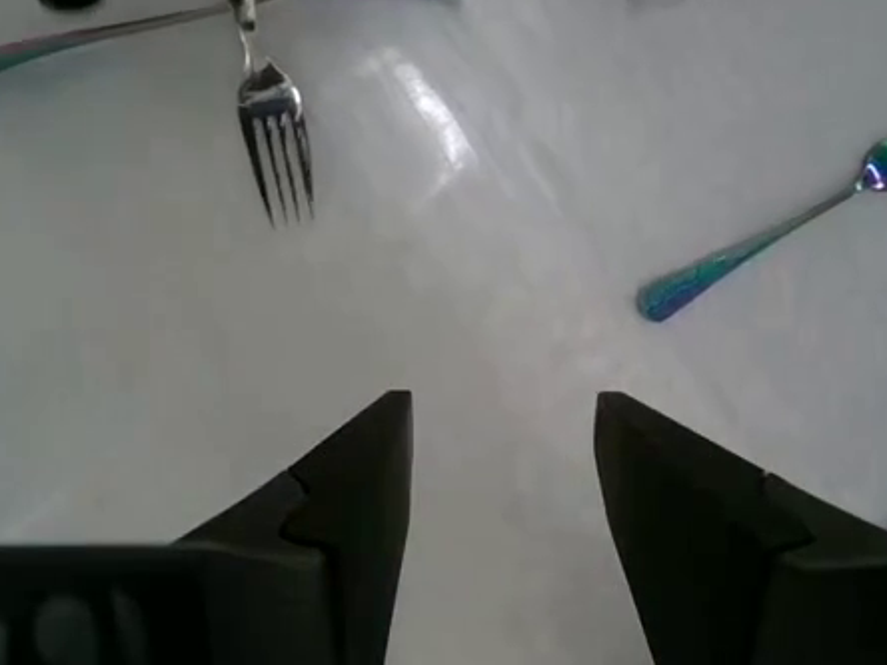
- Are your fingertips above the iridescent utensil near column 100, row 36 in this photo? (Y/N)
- N.
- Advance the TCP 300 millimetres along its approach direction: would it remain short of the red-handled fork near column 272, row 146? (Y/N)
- N
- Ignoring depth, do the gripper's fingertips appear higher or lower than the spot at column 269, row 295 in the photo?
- In the photo, the gripper's fingertips appear lower than the spot at column 269, row 295.
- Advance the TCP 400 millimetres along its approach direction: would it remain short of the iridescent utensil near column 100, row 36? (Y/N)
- N
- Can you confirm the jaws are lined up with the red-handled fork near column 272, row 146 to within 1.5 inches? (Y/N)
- N
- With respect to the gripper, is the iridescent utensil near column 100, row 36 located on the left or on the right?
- Left, no doubt.
